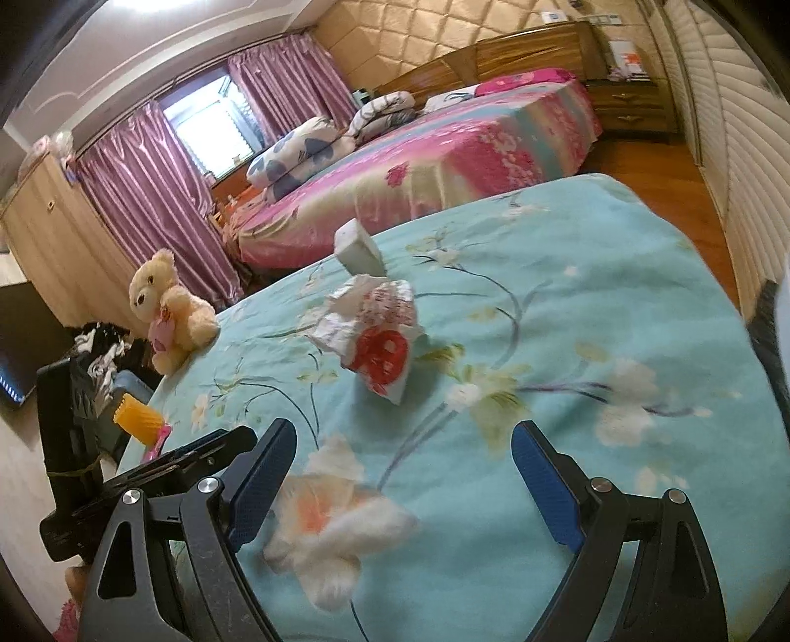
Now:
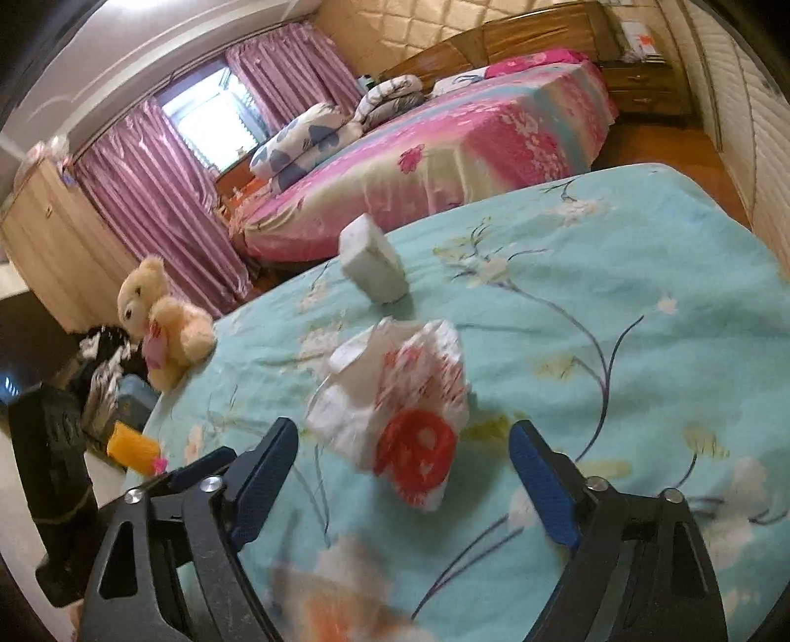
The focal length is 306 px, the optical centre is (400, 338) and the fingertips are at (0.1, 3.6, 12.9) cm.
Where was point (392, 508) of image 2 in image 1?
[365, 411]
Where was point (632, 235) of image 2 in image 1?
[556, 227]
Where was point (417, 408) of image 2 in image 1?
[383, 328]
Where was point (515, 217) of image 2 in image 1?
[470, 220]
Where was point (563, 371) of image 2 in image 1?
[488, 317]
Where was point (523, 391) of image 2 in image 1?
[458, 330]
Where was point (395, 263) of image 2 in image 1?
[377, 255]
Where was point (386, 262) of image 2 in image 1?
[370, 253]
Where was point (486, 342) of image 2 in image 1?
[436, 303]
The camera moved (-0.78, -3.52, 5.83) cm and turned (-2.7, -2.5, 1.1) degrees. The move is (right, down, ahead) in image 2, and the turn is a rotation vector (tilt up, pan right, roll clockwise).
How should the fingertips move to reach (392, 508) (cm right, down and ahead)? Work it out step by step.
In image 1: (365, 411)
Lens distortion: too large to triangulate
Estimated depth: about 11.1 cm
Right of the camera: about -0.3 cm
Down from the camera: about 6.9 cm
Offset = (right, down, depth) - fingertips = (-0.3, 6.9, 11.1) - (0.1, 3.6, 12.9) = (-0.4, 3.3, -1.8) cm
Would the fingertips close on that exact spot? no
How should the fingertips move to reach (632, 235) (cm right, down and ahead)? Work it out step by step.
In image 1: (556, 227)
Lens distortion: too large to triangulate
Estimated depth: about 12.5 cm
Right of the camera: about 12.8 cm
Down from the camera: about -5.7 cm
Offset = (right, down, depth) - fingertips = (12.8, -5.7, 12.5) - (0.1, 3.6, 12.9) = (12.7, -9.3, -0.4) cm
Would the fingertips close on that exact spot? no
